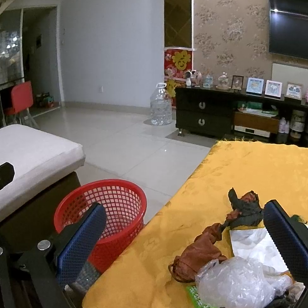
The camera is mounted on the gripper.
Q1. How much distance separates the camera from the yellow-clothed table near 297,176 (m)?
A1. 0.428 meters

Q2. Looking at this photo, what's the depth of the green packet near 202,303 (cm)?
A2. 16.3 centimeters

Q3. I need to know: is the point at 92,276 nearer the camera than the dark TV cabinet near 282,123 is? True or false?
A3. true

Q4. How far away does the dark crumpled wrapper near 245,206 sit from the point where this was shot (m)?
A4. 0.293 meters

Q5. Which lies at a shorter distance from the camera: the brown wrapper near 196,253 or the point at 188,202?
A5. the brown wrapper near 196,253

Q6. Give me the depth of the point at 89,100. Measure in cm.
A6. 302.4 centimeters

